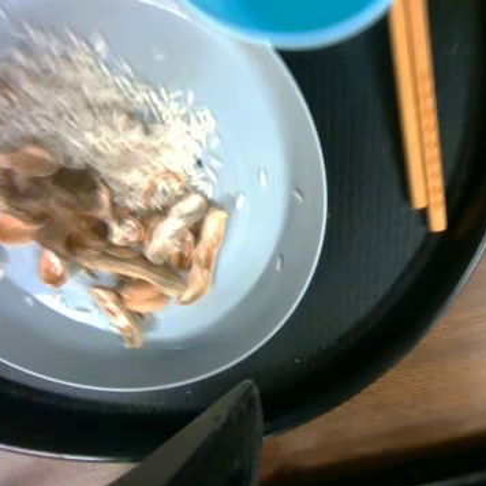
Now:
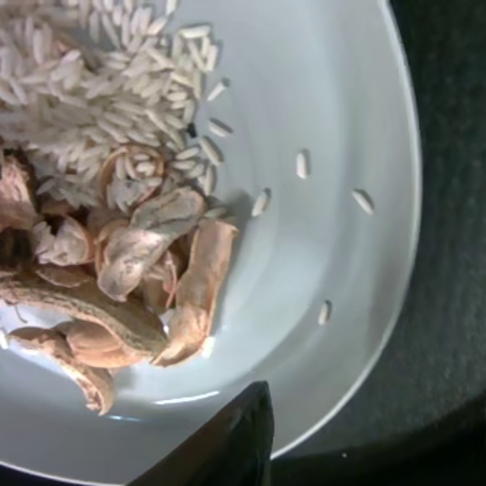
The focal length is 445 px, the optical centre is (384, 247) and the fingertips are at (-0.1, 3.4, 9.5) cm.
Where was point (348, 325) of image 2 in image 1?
[294, 269]
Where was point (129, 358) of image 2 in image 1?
[159, 302]
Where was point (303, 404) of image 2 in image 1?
[267, 321]
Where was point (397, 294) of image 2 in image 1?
[321, 242]
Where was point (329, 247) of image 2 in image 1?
[280, 224]
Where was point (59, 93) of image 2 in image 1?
[130, 147]
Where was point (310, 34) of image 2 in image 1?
[264, 111]
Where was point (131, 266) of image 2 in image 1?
[166, 242]
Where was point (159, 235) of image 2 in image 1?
[183, 222]
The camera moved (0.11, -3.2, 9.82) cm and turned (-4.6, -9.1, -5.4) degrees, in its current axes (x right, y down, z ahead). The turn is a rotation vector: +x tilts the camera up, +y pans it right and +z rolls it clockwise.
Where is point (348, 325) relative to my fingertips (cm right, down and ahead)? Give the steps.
In image 1: (294, 269)
Lens distortion: small
Corrected for the turn = (294, 269) rotated by (4.6, 9.1, 5.4) degrees = (366, 228)
Disparity in y = 228 − 325 = -97 px
Pixels from centre = 228 − 247 = -19 px
Depth = (focal length × move down − pixels from centre × move ahead) / disparity = (445 × (-3.2) − (-19) × 9.82) / (-97) = (-1424 − (-186.58)) / (-97) = -1237.42 / (-97) = 12.8 cm
Right of the camera = (x − centre x) × depth / focal length = (348 − 384) × 12.8 / 445 = -1.0 cm
Down from the camera = (y − centre y) × depth / focal length = (325 − 247) × 12.8 / 445 = 2.2 cm
From the fingertips = (right, down, depth) − fingertips = (-1.0, 2.2, 12.8) − (-0.1, 3.4, 9.5) = (-0.9, -1.2, 3.3) cm
Between the fingers? no
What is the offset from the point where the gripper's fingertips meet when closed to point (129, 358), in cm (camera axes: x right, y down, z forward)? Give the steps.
In image 1: (159, 302)
Lens distortion: small
Corrected for the turn = (159, 302) rotated by (4.6, 9.1, 5.4) degrees = (240, 247)
Disparity in x = 240 − 129 = 111 px
Pixels from centre = 240 − 384 = -144 px
Depth = (focal length × move right − pixels from centre × move ahead) / disparity = (445 × 0.11 − (-144) × 9.82) / 111 = (48.95 − (-1414.08)) / 111 = 1463.03 / 111 = 13.2 cm
Right of the camera = (x − centre x) × depth / focal length = (129 − 384) × 13.2 / 445 = -7.6 cm
Down from the camera = (y − centre y) × depth / focal length = (358 − 247) × 13.2 / 445 = 3.3 cm
From the fingertips = (right, down, depth) − fingertips = (-7.6, 3.3, 13.2) − (-0.1, 3.4, 9.5) = (-7.5, -0.1, 3.7) cm
Between the fingers? no
